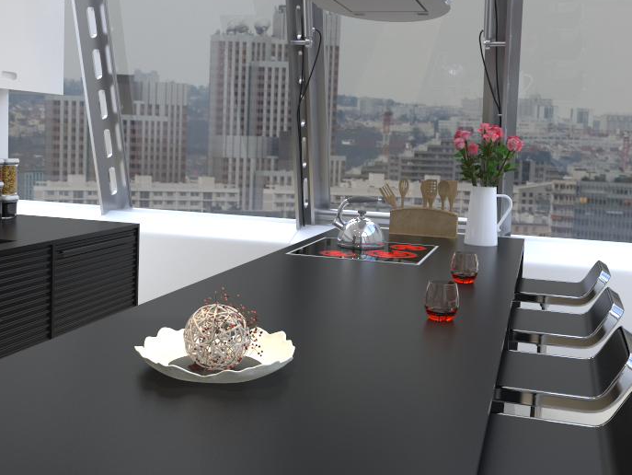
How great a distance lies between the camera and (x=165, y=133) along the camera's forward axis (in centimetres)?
601

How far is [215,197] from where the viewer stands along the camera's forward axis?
6.10 m

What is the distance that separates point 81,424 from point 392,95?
4350 millimetres

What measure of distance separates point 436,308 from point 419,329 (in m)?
0.12

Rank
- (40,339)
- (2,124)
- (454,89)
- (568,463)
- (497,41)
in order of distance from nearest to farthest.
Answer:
(568,463) → (40,339) → (2,124) → (497,41) → (454,89)

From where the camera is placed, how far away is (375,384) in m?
1.67

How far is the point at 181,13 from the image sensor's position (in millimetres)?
5615

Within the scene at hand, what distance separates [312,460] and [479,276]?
1.91 meters

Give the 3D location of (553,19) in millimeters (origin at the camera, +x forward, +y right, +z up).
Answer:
(4979, 1453, 1332)

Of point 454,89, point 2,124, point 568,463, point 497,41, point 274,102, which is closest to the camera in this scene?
point 568,463

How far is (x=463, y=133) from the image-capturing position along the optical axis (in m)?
3.94

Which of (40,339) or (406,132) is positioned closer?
(40,339)

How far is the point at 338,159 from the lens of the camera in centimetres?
572

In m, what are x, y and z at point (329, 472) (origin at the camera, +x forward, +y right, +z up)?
(1.22, 0.02, -0.35)

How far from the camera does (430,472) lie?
1.24m

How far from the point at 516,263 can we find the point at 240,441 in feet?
7.64

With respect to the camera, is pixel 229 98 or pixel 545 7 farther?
pixel 229 98

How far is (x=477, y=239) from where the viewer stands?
13.0ft

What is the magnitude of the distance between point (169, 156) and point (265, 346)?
4.42 meters

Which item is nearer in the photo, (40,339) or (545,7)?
(40,339)

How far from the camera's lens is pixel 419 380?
1710 mm

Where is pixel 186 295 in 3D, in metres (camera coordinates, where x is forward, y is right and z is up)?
(2.47, -0.39, -0.18)

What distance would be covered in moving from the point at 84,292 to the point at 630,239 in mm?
3515
